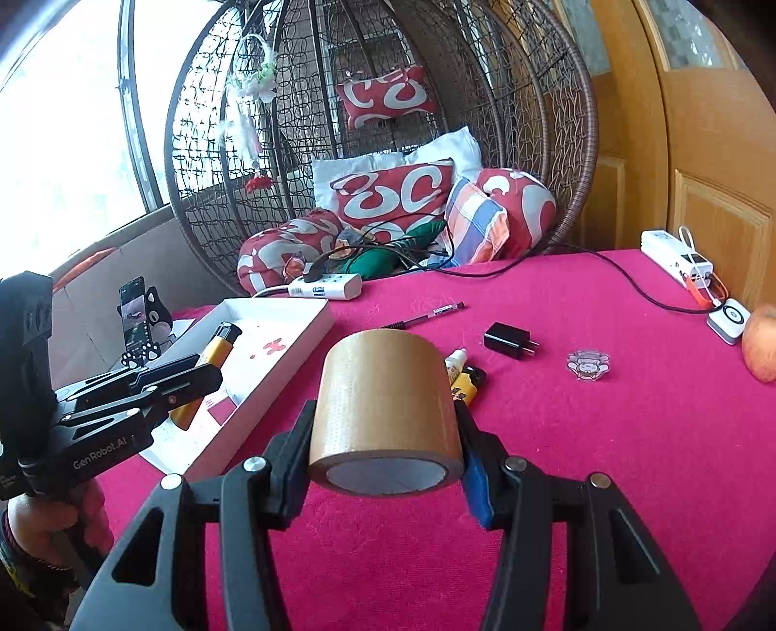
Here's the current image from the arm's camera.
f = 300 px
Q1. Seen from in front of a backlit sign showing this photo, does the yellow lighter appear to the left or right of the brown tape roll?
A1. left

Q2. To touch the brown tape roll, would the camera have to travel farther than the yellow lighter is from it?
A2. no

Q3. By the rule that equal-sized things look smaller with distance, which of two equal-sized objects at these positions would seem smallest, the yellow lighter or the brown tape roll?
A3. the yellow lighter

